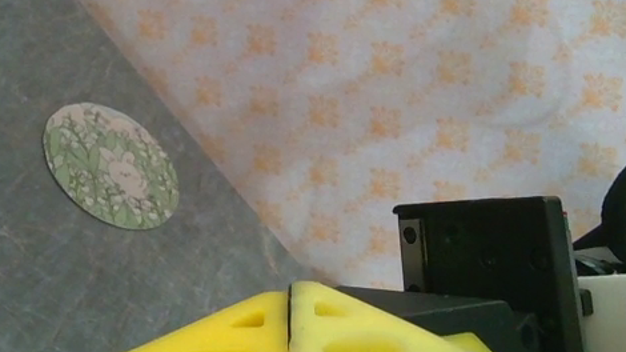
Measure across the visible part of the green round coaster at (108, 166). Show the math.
True size ≈ 17.7 cm
Opposite edges: (55, 112), (164, 220)
Apparent size = √((164 − 55)² + (220 − 112)²) = 153 px
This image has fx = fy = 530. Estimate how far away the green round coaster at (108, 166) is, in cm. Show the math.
Distance = focal length × true size ÷ apparent size = 530 × 17.7 ÷ 153 = 61.3 cm
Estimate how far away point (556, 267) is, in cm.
13.6
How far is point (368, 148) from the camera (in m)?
0.784
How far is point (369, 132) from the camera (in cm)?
77.7
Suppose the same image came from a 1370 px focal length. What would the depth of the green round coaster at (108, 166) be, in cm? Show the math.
Distance = focal length × true size ÷ apparent size = 1370 × 17.7 ÷ 153 = 158.5 cm
